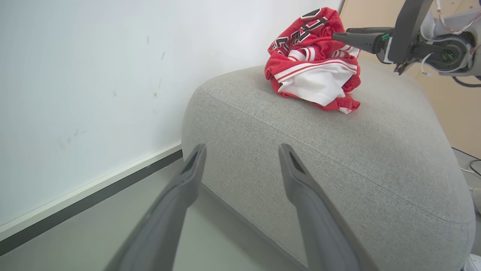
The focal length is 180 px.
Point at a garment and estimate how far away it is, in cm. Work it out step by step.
Position in the image: (313, 69)
Opposite edges: (269, 58), (357, 61)
Apparent span = sqrt((357 - 269)^2 + (61 - 58)^2) = 88 px
Actual span: about 16.3 cm
Distance = focal length * actual span / apparent span = 180 * 16.3 / 88 = 33.3 cm
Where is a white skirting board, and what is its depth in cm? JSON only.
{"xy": [87, 191], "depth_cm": 41.0}
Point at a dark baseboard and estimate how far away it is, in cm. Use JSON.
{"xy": [79, 209], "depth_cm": 41.8}
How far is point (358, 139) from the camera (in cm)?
28.1
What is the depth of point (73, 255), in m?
0.355
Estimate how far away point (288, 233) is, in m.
0.327
